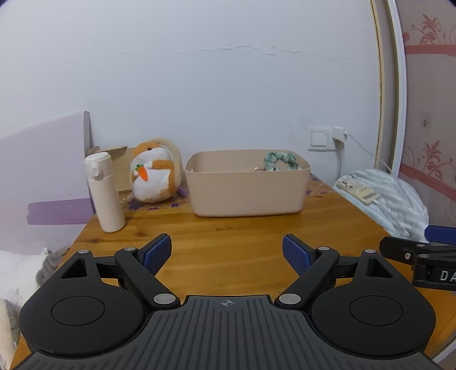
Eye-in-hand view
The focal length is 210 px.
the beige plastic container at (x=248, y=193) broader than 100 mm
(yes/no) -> Yes
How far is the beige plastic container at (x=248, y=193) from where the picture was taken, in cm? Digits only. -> 45.9
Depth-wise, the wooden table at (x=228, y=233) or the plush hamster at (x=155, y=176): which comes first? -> wooden table
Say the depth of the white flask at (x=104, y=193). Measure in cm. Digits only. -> 40.3
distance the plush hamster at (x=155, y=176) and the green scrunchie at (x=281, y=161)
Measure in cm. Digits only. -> 31.5
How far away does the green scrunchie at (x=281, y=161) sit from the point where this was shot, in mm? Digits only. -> 488
